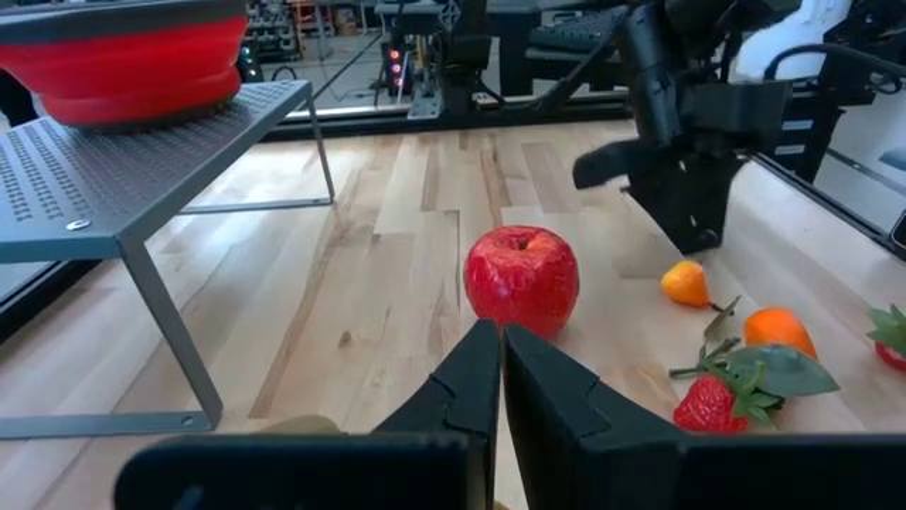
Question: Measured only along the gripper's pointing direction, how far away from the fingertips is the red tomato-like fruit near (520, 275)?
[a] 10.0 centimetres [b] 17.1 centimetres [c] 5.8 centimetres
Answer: [b]

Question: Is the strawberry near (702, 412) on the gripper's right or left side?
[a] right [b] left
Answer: [a]

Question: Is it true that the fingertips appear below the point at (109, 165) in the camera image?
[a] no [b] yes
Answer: [b]

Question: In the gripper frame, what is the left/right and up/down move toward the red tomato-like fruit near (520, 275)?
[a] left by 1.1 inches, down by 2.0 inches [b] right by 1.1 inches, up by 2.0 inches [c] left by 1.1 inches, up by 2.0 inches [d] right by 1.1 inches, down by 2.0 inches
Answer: [d]

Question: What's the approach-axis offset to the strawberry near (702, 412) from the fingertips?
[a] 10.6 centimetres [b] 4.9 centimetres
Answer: [a]

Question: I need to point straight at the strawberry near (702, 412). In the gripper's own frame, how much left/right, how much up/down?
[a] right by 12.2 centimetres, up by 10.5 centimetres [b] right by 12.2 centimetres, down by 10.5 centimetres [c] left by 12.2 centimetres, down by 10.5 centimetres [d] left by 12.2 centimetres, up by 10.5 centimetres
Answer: [b]

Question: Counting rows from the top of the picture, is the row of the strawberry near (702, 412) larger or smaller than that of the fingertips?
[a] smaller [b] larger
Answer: [b]

